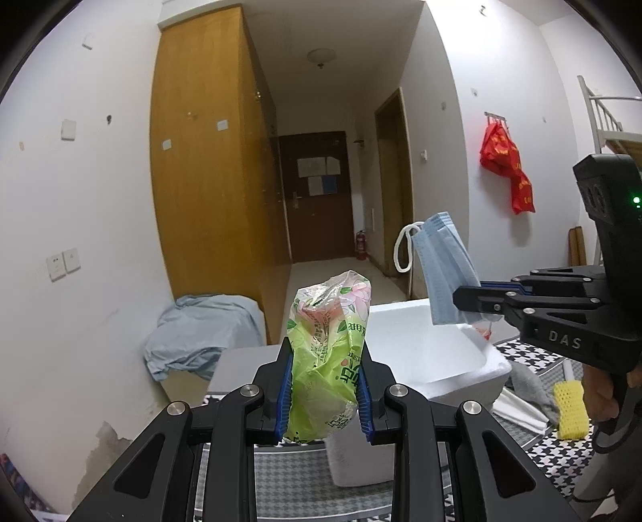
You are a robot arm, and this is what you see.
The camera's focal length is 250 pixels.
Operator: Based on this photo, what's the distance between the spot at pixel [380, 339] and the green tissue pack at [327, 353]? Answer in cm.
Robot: They're about 24.7 centimeters apart.
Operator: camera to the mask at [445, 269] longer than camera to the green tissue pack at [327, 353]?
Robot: yes
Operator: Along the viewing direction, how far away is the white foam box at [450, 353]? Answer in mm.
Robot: Approximately 262 millimeters.
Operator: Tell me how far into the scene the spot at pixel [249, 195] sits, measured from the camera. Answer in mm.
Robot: Roughly 1350 millimeters.
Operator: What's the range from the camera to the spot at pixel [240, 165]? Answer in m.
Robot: 1.166 meters, roughly.
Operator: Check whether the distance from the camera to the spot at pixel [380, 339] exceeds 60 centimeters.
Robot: no
